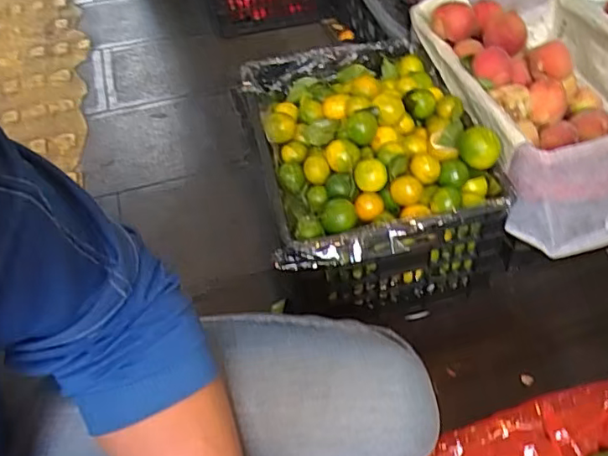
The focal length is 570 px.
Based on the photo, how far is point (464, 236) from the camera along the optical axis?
0.828 m

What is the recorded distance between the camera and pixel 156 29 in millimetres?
1563

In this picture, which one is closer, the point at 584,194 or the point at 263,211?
the point at 584,194

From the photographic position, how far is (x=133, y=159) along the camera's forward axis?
127.6 cm

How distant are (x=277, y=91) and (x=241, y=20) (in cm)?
52.5

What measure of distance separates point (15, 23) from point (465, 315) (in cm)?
139.8

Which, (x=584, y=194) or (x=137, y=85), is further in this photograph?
(x=137, y=85)

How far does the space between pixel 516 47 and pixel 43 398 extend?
87.4 cm

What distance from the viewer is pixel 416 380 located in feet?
1.531

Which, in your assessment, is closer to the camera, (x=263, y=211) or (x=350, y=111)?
(x=350, y=111)

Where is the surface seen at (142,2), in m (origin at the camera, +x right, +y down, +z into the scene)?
(-0.425, -0.611, 1.636)

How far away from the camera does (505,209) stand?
77.9 cm

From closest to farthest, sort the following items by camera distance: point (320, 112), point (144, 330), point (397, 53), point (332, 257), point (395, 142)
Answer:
1. point (144, 330)
2. point (332, 257)
3. point (395, 142)
4. point (320, 112)
5. point (397, 53)

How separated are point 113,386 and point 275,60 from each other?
2.673 feet

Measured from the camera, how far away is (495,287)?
93.9cm

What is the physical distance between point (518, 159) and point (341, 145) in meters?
0.265

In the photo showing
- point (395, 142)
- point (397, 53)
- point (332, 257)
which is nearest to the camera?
point (332, 257)

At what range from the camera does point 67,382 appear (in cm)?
39.4

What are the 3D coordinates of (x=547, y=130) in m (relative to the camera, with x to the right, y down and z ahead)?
(0.411, -0.166, 0.914)

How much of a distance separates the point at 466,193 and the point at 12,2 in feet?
4.753

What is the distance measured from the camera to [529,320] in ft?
2.940

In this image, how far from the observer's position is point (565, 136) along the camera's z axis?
2.963 ft

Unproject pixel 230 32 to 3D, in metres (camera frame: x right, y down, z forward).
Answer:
(-0.184, -0.514, 1.548)
